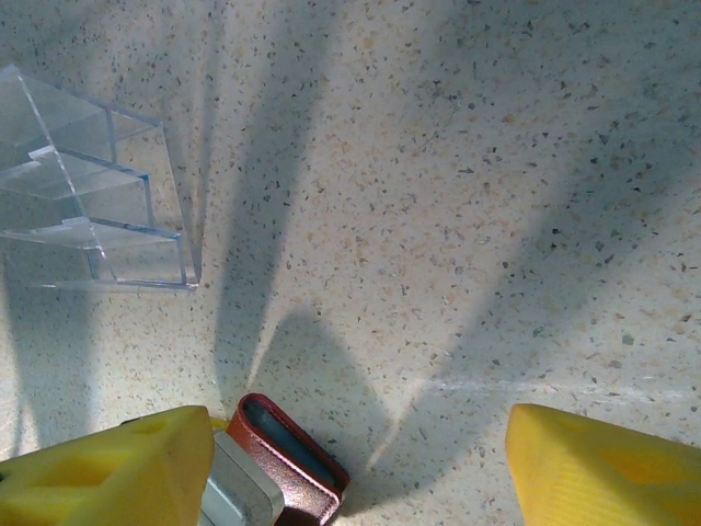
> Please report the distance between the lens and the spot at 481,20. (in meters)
0.144 meters
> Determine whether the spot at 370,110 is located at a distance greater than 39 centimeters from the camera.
no
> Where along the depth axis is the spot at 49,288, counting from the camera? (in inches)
13.4 inches
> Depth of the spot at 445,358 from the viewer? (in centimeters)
18.2 centimeters
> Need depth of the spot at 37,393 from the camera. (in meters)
0.403 meters
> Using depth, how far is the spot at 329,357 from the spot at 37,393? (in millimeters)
353 millimeters
